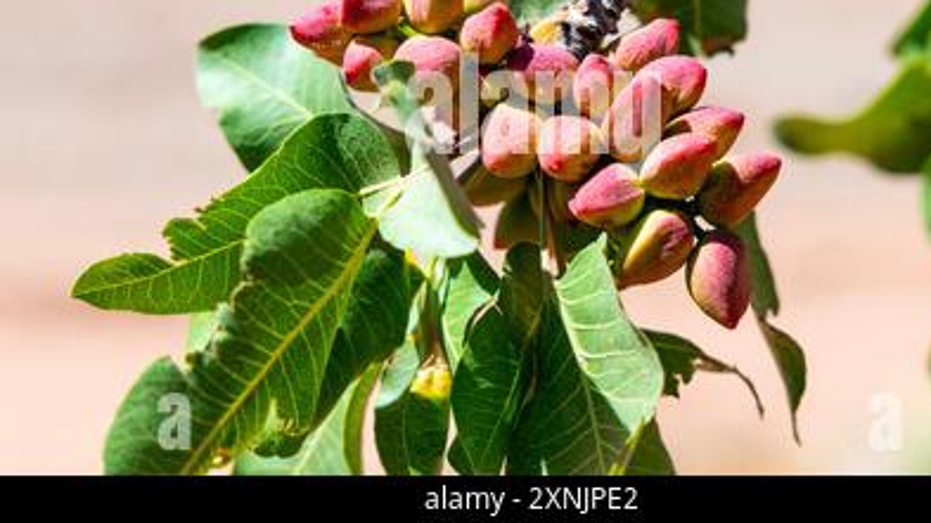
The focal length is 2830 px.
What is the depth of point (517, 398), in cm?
64.7
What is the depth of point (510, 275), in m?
0.652
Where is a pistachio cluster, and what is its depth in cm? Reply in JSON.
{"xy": [562, 121], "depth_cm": 63.1}
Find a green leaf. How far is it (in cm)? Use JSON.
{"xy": [230, 216], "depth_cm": 64.2}
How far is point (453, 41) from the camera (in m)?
0.645
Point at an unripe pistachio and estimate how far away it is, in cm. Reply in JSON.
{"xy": [721, 278], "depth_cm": 62.4}
